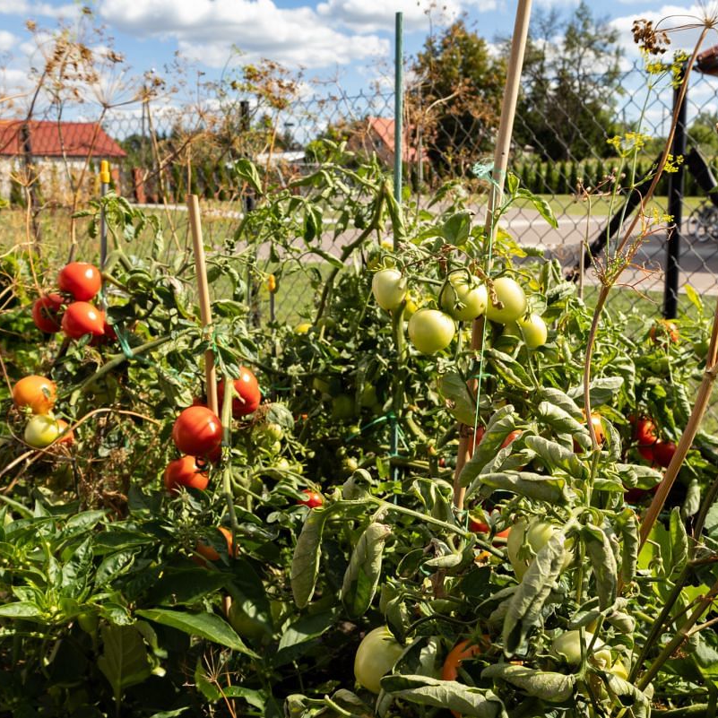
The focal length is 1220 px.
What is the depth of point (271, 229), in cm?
279.8
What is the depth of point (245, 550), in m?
2.321
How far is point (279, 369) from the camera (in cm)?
289.3
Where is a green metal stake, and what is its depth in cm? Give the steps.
Location: (396, 183)
Edges: (393, 476), (400, 12)
Apparent span = sqrt((400 - 393)^2 + (476 - 12)^2) = 464 px
Actual span ≈ 125.8 cm
Distance from the camera = focal length * actual span / apparent span = 1220 * 125.8 / 464 = 330.8 cm
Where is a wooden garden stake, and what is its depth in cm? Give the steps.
Location: (207, 356)
Edges: (191, 194), (236, 552)
Apparent span = sqrt((236 - 191)^2 + (552 - 194)^2) = 361 px
Actual span ≈ 74.5 cm
Distance from the camera = focal length * actual span / apparent span = 1220 * 74.5 / 361 = 251.8 cm
